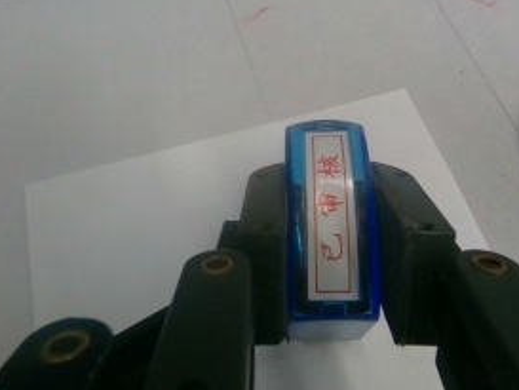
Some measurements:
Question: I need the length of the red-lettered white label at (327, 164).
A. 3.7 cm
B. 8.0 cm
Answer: A

